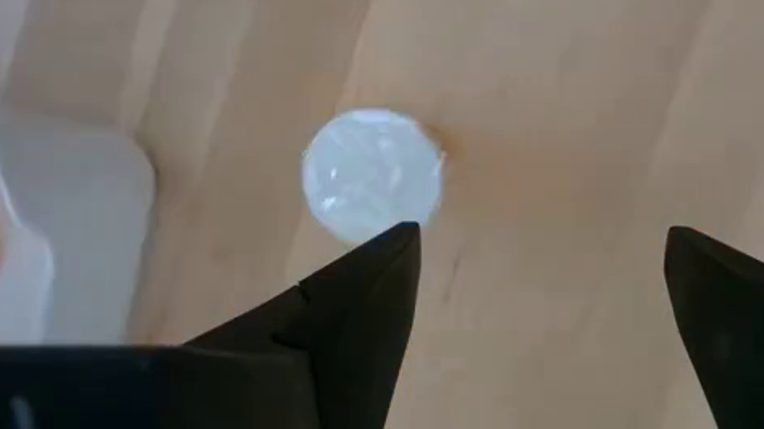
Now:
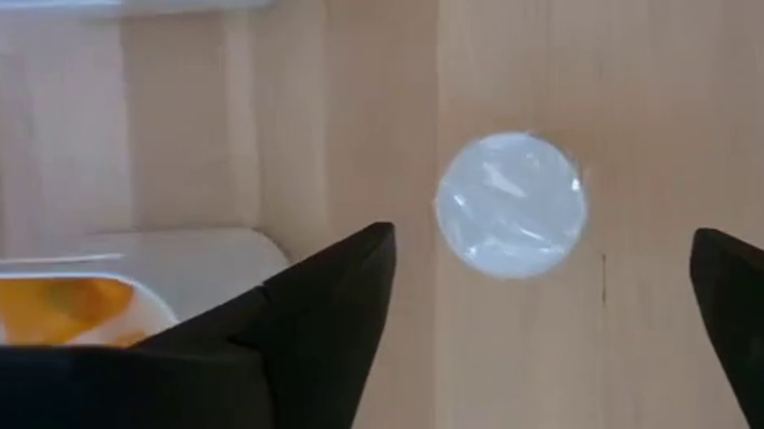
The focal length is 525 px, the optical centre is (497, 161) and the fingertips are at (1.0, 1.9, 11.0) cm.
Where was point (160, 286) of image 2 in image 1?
[8, 158]
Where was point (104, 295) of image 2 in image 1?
out of view
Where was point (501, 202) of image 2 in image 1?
[363, 168]
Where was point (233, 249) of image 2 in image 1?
[104, 148]
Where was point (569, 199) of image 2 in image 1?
[425, 182]
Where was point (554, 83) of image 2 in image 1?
[454, 86]
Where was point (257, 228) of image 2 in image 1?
[132, 134]
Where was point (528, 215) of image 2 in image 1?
[383, 186]
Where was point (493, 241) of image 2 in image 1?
[346, 201]
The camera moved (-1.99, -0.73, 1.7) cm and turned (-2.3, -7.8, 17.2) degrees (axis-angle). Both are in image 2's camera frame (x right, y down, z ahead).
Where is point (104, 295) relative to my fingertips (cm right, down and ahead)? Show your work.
Match in image 1: out of view, so can't triangulate
Estimated depth ≈ 18.5 cm
Right of the camera ≈ -14.1 cm
Down from the camera ≈ 4.8 cm
From the fingertips = (right, down, depth) - fingertips = (-14.1, 4.8, 18.5) - (1.0, 1.9, 11.0) = (-15.1, 2.9, 7.5) cm
If I closed now, would that point be between the fingertips? no
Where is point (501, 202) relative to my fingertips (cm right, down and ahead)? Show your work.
Match in image 1: (363, 168)
Lens distortion: small
Corrected for the turn = (363, 168) rotated by (2.3, 7.8, -17.2) degrees = (441, 175)
Parallax in x = 441 - 501 = -60 px
Pixels from centre = 441 - 497 = -56 px
Depth = (focal length × move right - pixels from centre × move ahead) / parallax = (525 × (-1.99) - (-56) × 1.7) / (-60) = (-1044.75 - (-95.2)) / (-60) = -949.55 / (-60) = 15.8 cm
Right of the camera = (x - centre x) × depth / focal length = (501 - 497) × 15.8 / 525 = 0.1 cm
Down from the camera = (y - centre y) × depth / focal length = (202 - 161) × 15.8 / 525 = 1.2 cm
From the fingertips = (right, down, depth) - fingertips = (0.1, 1.2, 15.8) - (1.0, 1.9, 11.0) = (-0.9, -0.7, 4.8) cm
If I closed now, would that point be between the fingertips? no
